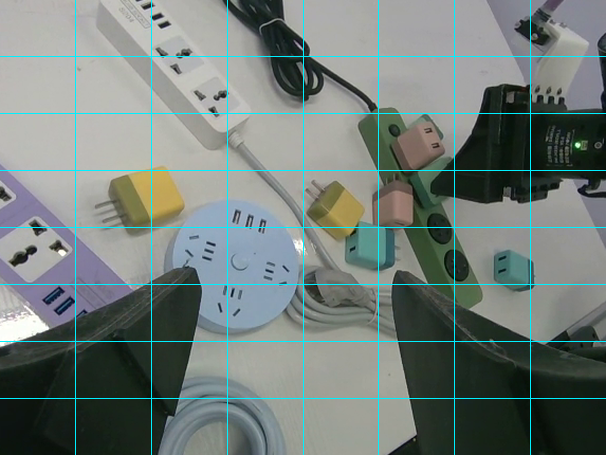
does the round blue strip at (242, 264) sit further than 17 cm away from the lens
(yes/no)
yes

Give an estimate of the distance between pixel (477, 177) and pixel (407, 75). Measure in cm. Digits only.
25.3

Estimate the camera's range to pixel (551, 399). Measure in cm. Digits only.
4.9

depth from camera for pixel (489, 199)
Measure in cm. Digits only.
36.9

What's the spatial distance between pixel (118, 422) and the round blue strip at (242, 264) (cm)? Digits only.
24.7

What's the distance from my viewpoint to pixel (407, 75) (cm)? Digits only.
57.4

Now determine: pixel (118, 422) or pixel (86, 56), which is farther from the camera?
pixel (86, 56)

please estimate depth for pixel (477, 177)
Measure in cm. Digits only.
38.3

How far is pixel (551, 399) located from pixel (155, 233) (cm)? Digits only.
32.6

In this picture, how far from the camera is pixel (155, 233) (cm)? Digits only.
33.8

